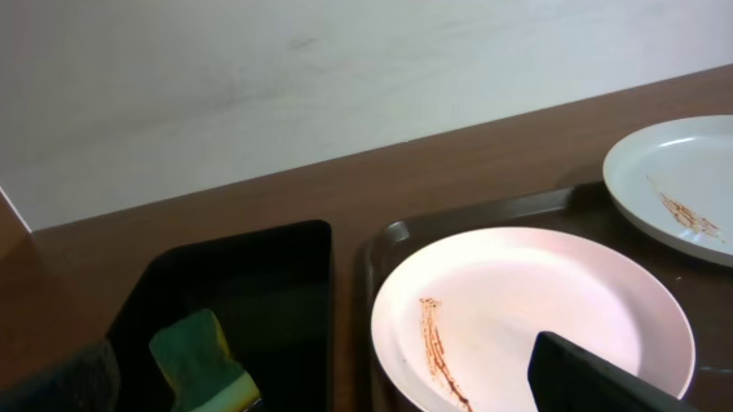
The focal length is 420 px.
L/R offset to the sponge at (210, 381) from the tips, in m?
left 0.08
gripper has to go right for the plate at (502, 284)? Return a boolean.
true
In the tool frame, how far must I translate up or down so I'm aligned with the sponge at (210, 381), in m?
down 0.16
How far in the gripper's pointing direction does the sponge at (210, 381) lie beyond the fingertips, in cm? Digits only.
13
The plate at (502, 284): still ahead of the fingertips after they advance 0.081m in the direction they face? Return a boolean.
true
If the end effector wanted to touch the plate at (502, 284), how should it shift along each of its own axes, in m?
right 0.14 / down 0.12 / forward 0.19
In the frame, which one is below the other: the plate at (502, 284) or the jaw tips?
the jaw tips
